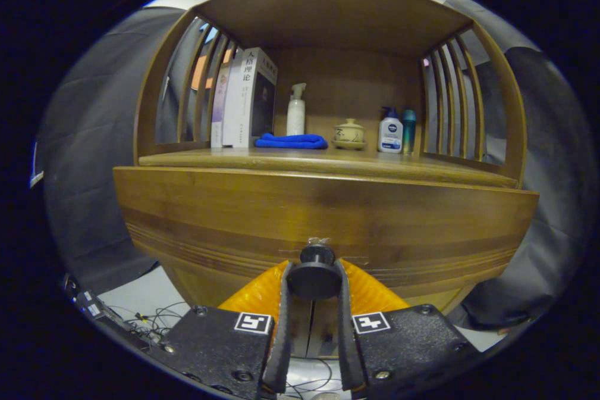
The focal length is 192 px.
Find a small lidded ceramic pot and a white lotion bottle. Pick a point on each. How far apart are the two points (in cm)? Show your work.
Small lidded ceramic pot: pixel (349, 134), depth ≈ 42.0 cm
White lotion bottle: pixel (389, 131), depth ≈ 45.2 cm
Gap across the image ≈ 11.8 cm
Depth gap = 45.2 - 42.0 = 3.2 cm
Total distance = √(gap across the image² + depth gap²) = √(11.8² + 3.2²) = 12.2 cm
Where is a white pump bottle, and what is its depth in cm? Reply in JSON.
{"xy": [295, 111], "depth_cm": 44.3}
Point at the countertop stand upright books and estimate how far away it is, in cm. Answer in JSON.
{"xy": [246, 100], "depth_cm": 33.3}
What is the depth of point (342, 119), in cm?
49.0
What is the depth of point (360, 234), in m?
0.142
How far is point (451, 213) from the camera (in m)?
0.132
